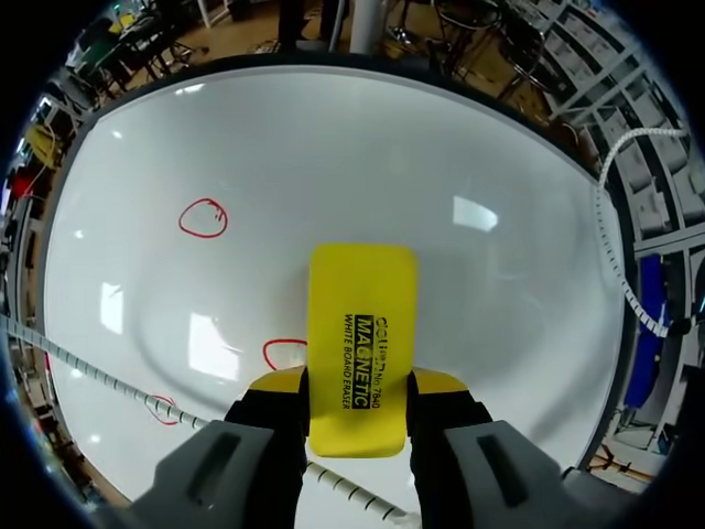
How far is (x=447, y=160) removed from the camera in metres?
0.149

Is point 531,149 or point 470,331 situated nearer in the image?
point 470,331

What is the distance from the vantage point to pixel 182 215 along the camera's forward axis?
0.410 feet

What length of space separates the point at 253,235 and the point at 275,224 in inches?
0.60

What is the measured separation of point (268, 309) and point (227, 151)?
0.386ft

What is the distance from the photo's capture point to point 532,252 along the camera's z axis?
14.7 centimetres

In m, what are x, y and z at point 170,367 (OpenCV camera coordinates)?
(-0.130, 0.068, 0.111)

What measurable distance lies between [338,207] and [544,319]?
0.181m

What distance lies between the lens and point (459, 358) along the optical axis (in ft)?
0.431

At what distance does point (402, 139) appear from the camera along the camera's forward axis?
148 mm

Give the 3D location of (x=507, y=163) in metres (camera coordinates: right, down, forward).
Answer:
(0.130, -0.092, 0.156)

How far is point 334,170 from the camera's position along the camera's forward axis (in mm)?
139

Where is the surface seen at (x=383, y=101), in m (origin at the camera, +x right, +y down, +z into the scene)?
(0.021, -0.136, 0.152)

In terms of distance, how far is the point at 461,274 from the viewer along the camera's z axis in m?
0.138

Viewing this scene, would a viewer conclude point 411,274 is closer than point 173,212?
Yes

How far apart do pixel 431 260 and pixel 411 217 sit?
0.029m

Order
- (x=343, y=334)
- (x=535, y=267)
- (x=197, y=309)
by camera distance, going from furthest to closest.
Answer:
(x=535, y=267) → (x=197, y=309) → (x=343, y=334)

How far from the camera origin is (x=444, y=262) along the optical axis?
0.138 m

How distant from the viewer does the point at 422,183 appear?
14.4 cm

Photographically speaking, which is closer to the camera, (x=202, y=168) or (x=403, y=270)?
(x=403, y=270)

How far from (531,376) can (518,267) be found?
0.091 m

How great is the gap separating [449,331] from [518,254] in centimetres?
8.2

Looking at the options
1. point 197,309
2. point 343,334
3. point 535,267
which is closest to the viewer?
point 343,334
